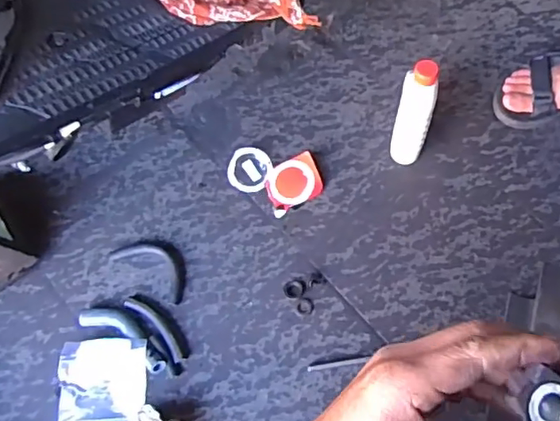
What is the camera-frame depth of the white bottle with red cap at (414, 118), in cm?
79.3
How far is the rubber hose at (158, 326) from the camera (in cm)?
77.0
